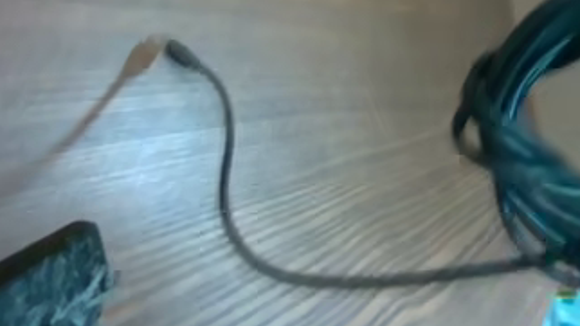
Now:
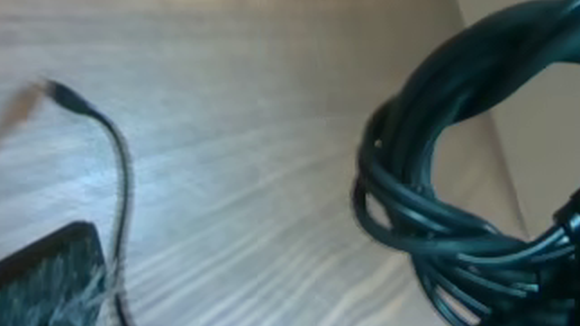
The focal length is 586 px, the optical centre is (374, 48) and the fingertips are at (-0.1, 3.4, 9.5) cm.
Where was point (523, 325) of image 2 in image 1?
out of view
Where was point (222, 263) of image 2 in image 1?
[294, 230]
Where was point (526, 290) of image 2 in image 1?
out of view
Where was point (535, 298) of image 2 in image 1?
out of view
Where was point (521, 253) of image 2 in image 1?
out of view
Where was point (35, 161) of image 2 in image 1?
[148, 111]
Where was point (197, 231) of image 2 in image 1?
[274, 196]
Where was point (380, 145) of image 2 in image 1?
[485, 81]
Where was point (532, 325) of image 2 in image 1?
out of view
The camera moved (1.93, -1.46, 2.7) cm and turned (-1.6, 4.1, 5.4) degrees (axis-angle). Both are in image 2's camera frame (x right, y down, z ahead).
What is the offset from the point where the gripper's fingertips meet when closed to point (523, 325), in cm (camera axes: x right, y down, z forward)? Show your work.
Match in image 1: out of view, so can't triangulate
Depth ≈ 13.5 cm
Right of the camera = (x - centre x) * depth / focal length = (523 - 374) * 13.5 / 586 = 3.4 cm
Down from the camera = (y - centre y) * depth / focal length = (325 - 48) * 13.5 / 586 = 6.4 cm
Offset = (right, down, depth) - fingertips = (3.4, 6.4, 13.5) - (-0.1, 3.4, 9.5) = (3.5, 3.0, 4.0) cm
If I closed now, would that point be between the fingertips? no
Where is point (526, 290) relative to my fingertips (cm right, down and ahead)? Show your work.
Match in image 1: out of view, so can't triangulate
Depth ≈ 13.4 cm
Right of the camera = (x - centre x) * depth / focal length = (526 - 374) * 13.4 / 586 = 3.5 cm
Down from the camera = (y - centre y) * depth / focal length = (290 - 48) * 13.4 / 586 = 5.5 cm
Offset = (right, down, depth) - fingertips = (3.5, 5.5, 13.4) - (-0.1, 3.4, 9.5) = (3.6, 2.1, 3.9) cm
If I closed now, would that point be between the fingertips? no
